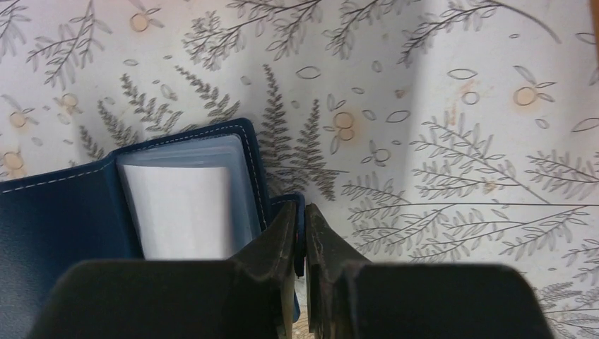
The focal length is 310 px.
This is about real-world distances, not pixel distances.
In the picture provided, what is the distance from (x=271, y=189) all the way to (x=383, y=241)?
0.062m

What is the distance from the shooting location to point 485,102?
0.438 feet

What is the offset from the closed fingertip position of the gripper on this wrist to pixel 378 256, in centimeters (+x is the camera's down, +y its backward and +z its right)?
(2.4, -0.7, 4.0)

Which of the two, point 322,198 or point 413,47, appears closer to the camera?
point 413,47

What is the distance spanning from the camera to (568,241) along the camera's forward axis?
0.470 ft

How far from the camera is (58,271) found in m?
0.121

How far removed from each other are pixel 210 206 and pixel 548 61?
0.526ft

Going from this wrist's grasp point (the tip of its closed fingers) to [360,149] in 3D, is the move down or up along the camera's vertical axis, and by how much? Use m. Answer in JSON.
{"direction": "up", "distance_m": 0.029}

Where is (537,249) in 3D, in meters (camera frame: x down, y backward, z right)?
(0.037, -0.146, 0.114)

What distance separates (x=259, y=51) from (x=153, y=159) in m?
0.070

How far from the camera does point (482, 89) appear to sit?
5.22 inches

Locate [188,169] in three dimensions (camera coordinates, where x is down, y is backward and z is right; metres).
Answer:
(-0.002, -0.140, -0.052)

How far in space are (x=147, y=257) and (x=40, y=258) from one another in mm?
46

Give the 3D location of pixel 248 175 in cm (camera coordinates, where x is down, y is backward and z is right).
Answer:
(0.1, -14.5, -2.5)

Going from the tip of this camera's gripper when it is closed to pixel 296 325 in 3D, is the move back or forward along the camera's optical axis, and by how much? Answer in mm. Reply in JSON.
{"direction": "forward", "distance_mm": 23}

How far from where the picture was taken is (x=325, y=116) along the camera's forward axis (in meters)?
0.143

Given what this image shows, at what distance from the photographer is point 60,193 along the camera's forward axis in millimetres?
119

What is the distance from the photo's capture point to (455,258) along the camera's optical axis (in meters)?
0.152

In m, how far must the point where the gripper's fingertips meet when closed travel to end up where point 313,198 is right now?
0.009

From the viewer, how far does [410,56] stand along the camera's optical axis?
0.133 meters

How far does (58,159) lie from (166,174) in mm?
74

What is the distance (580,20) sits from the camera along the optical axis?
122 mm

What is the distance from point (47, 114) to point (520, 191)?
240 millimetres

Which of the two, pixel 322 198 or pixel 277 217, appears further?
pixel 322 198
